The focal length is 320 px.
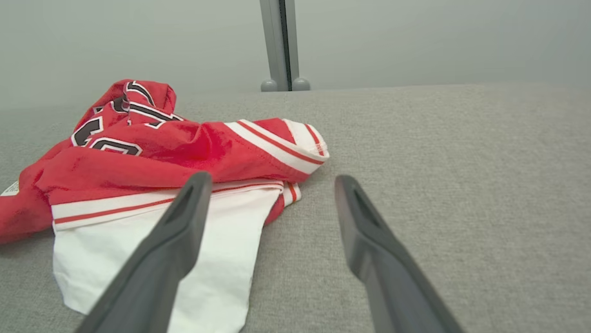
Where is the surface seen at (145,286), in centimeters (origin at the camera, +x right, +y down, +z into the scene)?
(-3.2, 2.5, 6.5)

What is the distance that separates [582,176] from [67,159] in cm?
38.4

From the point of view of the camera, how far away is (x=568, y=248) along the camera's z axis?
0.662 feet

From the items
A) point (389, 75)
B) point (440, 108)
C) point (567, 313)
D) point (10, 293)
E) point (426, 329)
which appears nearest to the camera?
point (426, 329)

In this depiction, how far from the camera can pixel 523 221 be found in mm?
219

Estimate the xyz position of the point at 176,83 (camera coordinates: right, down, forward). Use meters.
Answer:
(-0.276, -0.192, 0.712)

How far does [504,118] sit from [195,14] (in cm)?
55.8

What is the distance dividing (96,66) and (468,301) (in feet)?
2.716

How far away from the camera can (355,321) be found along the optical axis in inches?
6.90

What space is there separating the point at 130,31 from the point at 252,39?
0.264 m

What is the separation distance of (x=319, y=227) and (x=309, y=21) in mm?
494

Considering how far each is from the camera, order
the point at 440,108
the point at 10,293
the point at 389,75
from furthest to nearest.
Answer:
the point at 389,75
the point at 440,108
the point at 10,293

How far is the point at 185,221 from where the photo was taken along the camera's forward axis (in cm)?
8.2

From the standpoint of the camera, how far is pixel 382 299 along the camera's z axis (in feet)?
0.232

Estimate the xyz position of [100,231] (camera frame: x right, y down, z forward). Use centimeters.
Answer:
(-12.7, 4.2, 19.6)

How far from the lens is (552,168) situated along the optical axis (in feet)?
0.841

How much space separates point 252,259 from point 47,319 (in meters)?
0.139

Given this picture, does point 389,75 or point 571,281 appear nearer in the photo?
point 571,281

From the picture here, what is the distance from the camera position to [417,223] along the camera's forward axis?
222mm

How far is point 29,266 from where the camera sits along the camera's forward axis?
0.704 feet

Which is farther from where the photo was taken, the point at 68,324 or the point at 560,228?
the point at 560,228

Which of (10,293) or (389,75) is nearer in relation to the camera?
(10,293)

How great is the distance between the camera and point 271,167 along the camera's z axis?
0.749ft
